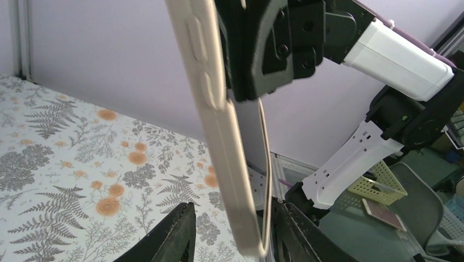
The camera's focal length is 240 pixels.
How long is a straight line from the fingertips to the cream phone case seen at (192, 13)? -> 7.4 centimeters
